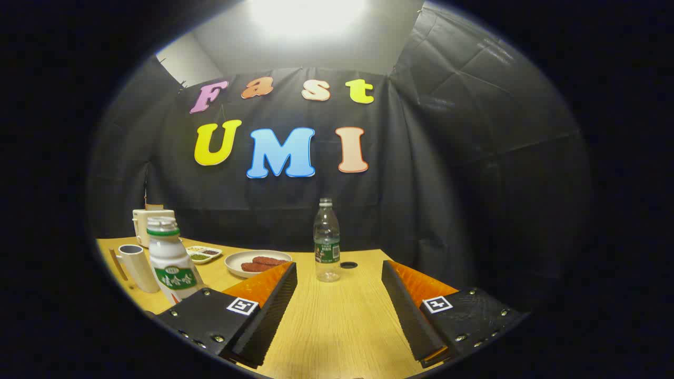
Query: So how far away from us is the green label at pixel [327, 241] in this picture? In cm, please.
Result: 37 cm
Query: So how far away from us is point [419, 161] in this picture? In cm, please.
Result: 74 cm
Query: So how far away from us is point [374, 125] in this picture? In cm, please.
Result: 78 cm
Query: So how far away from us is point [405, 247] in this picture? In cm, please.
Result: 73 cm
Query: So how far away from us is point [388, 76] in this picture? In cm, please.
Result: 84 cm
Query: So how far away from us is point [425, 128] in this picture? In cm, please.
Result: 71 cm
